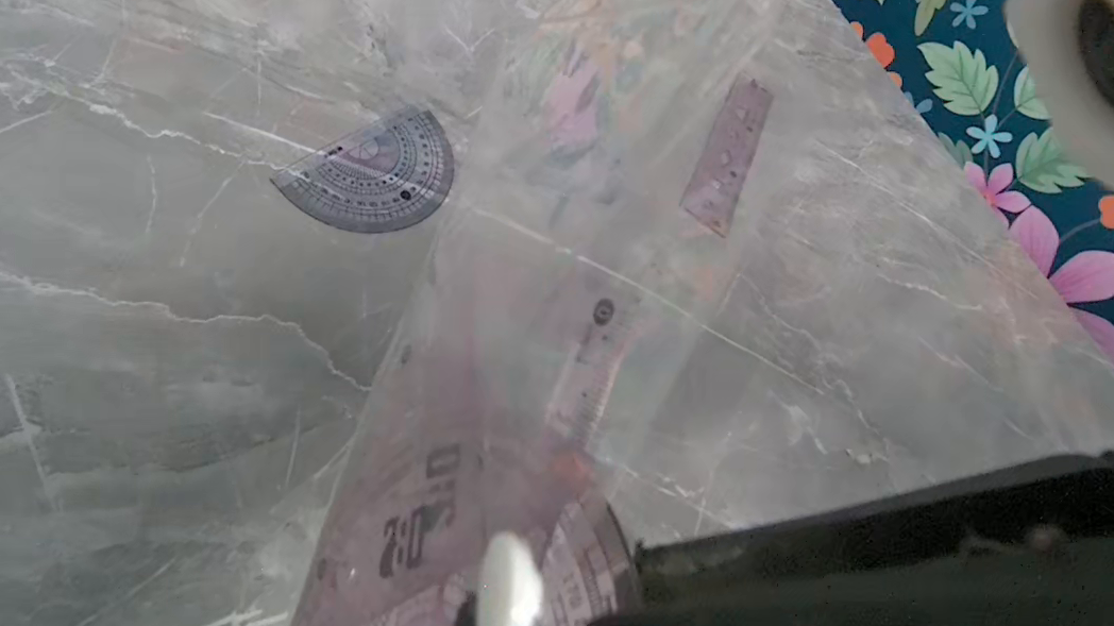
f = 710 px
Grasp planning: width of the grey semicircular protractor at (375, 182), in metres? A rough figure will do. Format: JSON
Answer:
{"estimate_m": 0.05}
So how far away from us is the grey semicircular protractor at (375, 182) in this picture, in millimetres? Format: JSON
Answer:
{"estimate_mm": 357}
